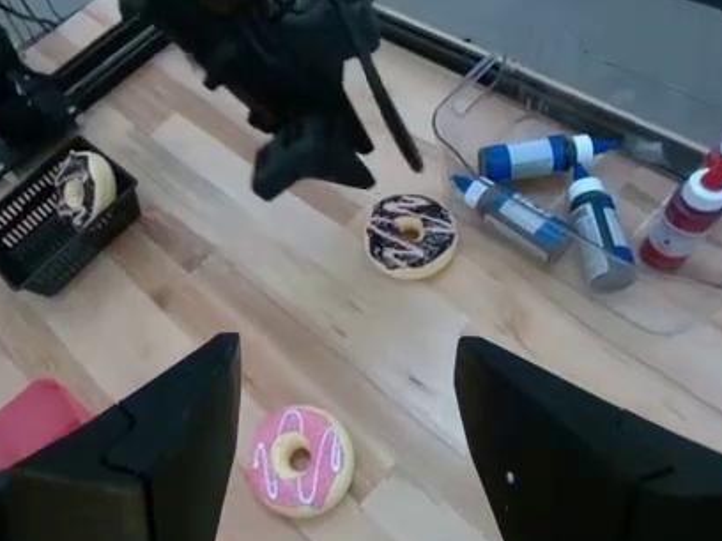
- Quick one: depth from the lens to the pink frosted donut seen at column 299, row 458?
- 44 centimeters
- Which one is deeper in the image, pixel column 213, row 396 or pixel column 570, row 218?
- pixel column 570, row 218
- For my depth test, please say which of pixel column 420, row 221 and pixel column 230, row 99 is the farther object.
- pixel column 230, row 99
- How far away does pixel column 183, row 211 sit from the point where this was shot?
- 59 centimeters
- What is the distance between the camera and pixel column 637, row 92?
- 55 centimeters
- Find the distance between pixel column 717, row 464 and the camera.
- 7 centimeters
